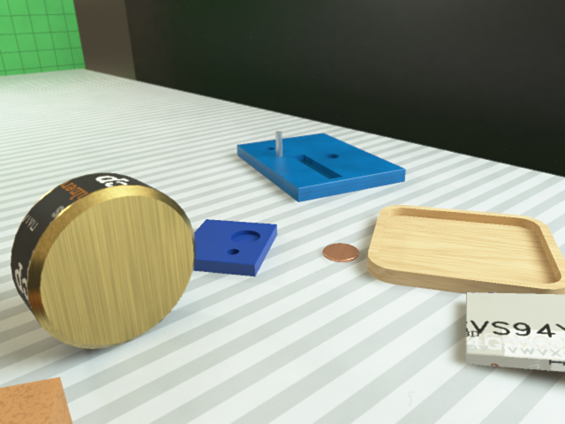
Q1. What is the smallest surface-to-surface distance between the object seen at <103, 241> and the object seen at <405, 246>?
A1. 11.1 cm

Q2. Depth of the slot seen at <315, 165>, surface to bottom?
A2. 0.7 cm

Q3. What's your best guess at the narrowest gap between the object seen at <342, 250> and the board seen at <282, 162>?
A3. 8.8 cm

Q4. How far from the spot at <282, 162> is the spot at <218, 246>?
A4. 18.3 cm

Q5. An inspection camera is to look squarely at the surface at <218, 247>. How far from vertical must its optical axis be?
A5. 0 deg

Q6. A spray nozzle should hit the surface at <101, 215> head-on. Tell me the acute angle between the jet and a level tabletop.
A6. 0 deg

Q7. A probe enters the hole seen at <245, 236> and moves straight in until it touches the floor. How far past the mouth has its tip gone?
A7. 0.4 cm

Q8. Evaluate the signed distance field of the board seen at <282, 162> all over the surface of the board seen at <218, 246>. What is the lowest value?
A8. 6.6 cm

